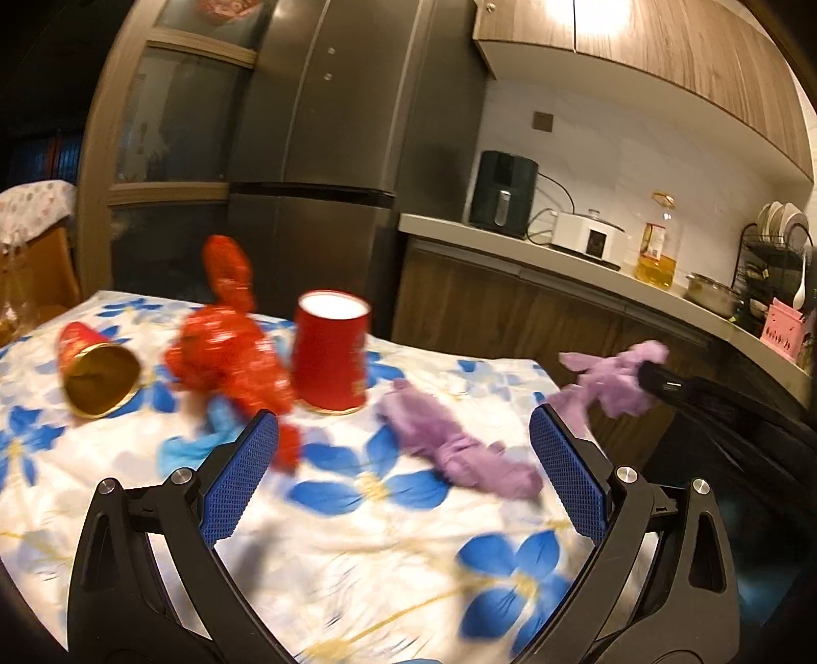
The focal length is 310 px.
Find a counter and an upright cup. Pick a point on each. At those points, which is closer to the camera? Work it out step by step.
Counter: pixel (560, 255), depth ≈ 66.2 cm
Upright cup: pixel (331, 357), depth ≈ 22.3 cm
Comparison: 22.3 < 66.2
Answer: upright cup
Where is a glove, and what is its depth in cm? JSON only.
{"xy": [454, 448], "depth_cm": 19.1}
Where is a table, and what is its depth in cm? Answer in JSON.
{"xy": [358, 551], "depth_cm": 13.0}
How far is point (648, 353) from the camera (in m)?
0.169
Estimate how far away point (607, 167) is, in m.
0.956
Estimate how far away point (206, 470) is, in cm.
6.8
